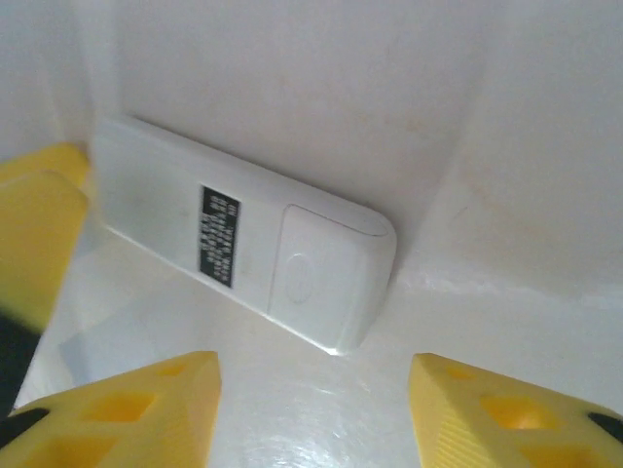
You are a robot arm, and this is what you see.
Operator: the depth at pixel x=585, y=234 (millimeters)? Roughly is fine.
Robot: 101 millimetres.
Operator: the depth at pixel x=201, y=147 (millimeters)? Roughly is fine.
Robot: 144 millimetres.
Operator: the depth at pixel x=426, y=344 (millimeters)? Roughly is fine.
Robot: 137 millimetres.
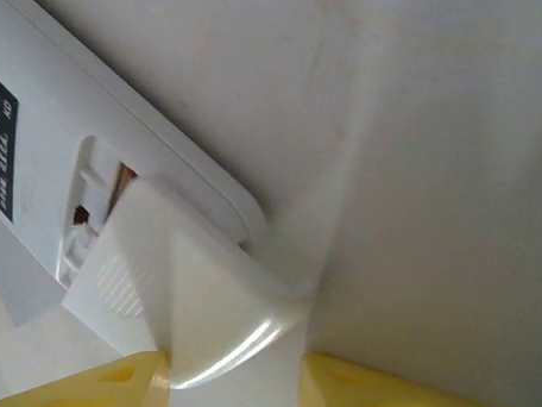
Operator: the depth at pixel x=376, y=79 (millimeters)? Roughly is fine.
Robot: 62 millimetres.
Operator: the depth at pixel x=162, y=262 (millimeters)? Roughly is fine.
Robot: 77 millimetres.
Operator: the depth at pixel x=326, y=373 (millimeters)? Roughly is fine.
Robot: 81 millimetres.
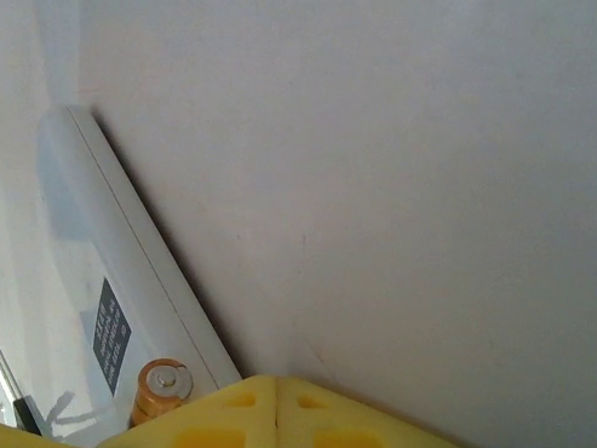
Operator: the depth at pixel x=4, y=361 (millimeters)? Roughly is fine.
Robot: 541 millimetres.
Operator: the depth at pixel x=250, y=409 (millimeters)? Roughly is fine.
Robot: 75 millimetres.
Operator: the depth at pixel x=311, y=285 (millimeters)? Roughly is fine.
Robot: 86 millimetres.
